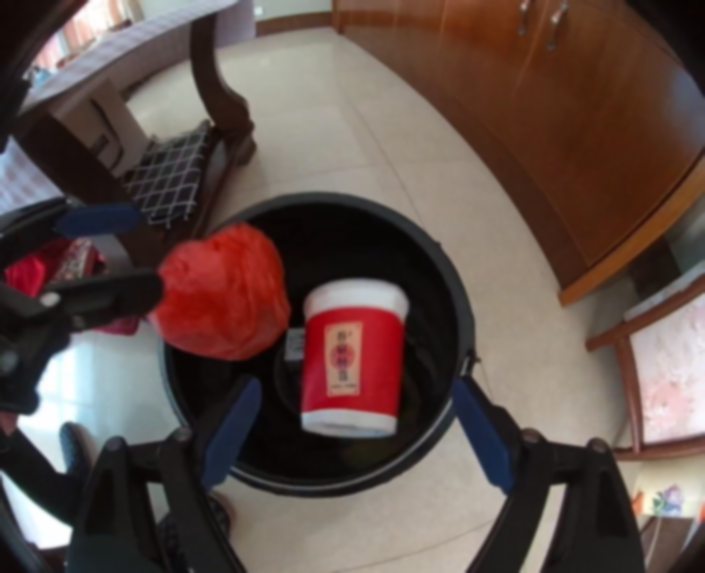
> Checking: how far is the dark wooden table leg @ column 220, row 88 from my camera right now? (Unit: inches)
15.3 in
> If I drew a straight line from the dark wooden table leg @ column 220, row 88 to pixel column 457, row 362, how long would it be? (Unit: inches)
25.7 in
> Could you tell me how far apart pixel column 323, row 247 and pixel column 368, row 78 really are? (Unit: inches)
40.3 in
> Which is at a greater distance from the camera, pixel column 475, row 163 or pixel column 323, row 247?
Pixel column 475, row 163
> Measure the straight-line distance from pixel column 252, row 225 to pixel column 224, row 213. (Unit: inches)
15.0 in
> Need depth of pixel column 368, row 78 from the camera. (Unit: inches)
32.5 in
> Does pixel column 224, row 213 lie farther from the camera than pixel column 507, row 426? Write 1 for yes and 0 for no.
1
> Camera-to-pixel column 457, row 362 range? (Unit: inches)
6.9 in
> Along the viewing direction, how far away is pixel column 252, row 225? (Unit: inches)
8.9 in
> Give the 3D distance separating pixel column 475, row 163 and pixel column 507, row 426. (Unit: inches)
29.0 in
